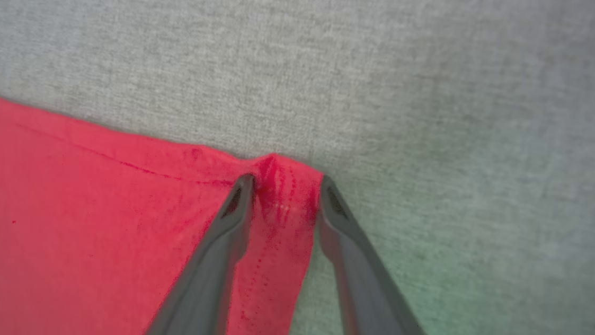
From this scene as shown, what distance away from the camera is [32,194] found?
4.72 inches

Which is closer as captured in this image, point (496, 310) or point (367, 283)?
point (367, 283)

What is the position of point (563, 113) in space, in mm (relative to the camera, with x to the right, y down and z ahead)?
(84, -17, 84)

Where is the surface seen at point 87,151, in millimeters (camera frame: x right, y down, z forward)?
(-97, -7, 112)

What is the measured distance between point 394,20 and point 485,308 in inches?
4.13

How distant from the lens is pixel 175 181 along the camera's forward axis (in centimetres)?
10.8

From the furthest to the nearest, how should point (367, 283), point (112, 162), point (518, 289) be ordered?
1. point (112, 162)
2. point (518, 289)
3. point (367, 283)

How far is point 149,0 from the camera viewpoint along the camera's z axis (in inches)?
3.89

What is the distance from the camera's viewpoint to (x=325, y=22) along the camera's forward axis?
0.09 meters

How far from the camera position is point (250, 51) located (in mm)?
94

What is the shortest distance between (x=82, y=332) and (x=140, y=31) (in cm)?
15.2

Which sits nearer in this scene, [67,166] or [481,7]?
[481,7]

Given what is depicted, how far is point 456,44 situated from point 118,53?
12.7cm

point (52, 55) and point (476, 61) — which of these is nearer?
point (476, 61)

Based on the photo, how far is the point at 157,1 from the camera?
9.8 cm

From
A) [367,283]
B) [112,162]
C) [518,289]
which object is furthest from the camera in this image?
[112,162]

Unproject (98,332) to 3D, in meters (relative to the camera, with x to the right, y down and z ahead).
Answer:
(-0.101, 0.084, 0.122)

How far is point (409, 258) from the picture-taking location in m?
0.09

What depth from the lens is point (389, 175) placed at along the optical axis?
9.2 cm

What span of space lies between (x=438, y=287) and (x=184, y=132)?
111 millimetres

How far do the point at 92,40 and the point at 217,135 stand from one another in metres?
0.07

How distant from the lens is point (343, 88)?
0.09m

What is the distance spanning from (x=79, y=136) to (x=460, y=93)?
0.504 feet
